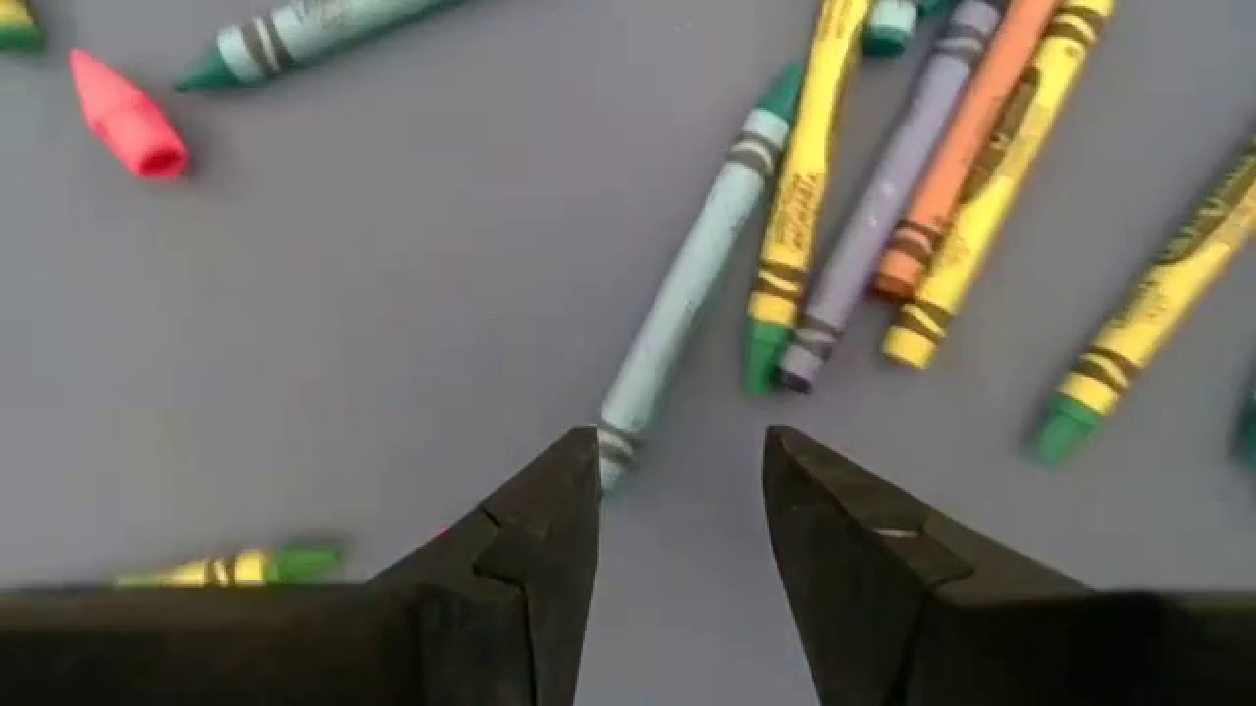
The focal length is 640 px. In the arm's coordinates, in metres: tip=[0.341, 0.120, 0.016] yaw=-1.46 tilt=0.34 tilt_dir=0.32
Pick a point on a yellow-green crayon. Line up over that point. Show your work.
Yellow-green crayon: at (1192, 261)
Spot straight below the gripper: (687, 438)
Offset right in the image ≈ 0.094 m
Offset up in the image ≈ 0.035 m
Image right, in the arm's axes = (cos(yaw), sin(yaw)) = (cos(-1.46), sin(-1.46)) = (0.111, -0.994)
Image up, in the arm's axes = (-sin(yaw), cos(yaw)) = (0.994, 0.111)
Move = offset right × image right + offset up × image up = 0.094 × (0.111, -0.994) + 0.035 × (0.994, 0.111) = (0.045, -0.090) m
New position = tip + move = (0.341, 0.120) + (0.045, -0.090) = (0.386, 0.030) m
Distance to move = √(0.045² + (-0.090)²) = 0.101 m
Lined up before the move (within 0.02 m)? 0.101 ≥ 0.02, so no
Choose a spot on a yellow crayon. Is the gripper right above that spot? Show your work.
Yellow crayon: at (1035, 100)
Spot straight below the gripper: (687, 438)
Offset right in the image ≈ 0.064 m
Offset up in the image ≈ 0.064 m
Image right, in the arm's axes = (cos(yaw), sin(yaw)) = (cos(-1.46), sin(-1.46)) = (0.111, -0.994)
Image up, in the arm's axes = (-sin(yaw), cos(yaw)) = (0.994, 0.111)
Move = offset right × image right + offset up × image up = 0.064 × (0.111, -0.994) + 0.064 × (0.994, 0.111) = (0.071, -0.057) m
New position = tip + move = (0.341, 0.120) + (0.071, -0.057) = (0.412, 0.063) m
Distance to move = √(0.071² + (-0.057)²) = 0.091 m
Lined up (within 0.02 m)? 0.091 ≥ 0.02, so no
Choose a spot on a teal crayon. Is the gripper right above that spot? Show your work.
Teal crayon: at (320, 36)
Spot straight below the gripper: (687, 438)
Offset right in the image ≈ -0.073 m
Offset up in the image ≈ 0.080 m
Image right, in the arm's axes = (cos(yaw), sin(yaw)) = (cos(-1.46), sin(-1.46)) = (0.111, -0.994)
Image up, in the arm's axes = (-sin(yaw), cos(yaw)) = (0.994, 0.111)
Move = offset right × image right + offset up × image up = -0.073 × (0.111, -0.994) + 0.080 × (0.994, 0.111) = (0.071, 0.081) m
New position = tip + move = (0.341, 0.120) + (0.071, 0.081) = (0.412, 0.201) m
Distance to move = √(0.071² + 0.081²) = 0.108 m
Lined up (within 0.02 m)? 0.108 ≥ 0.02, so no
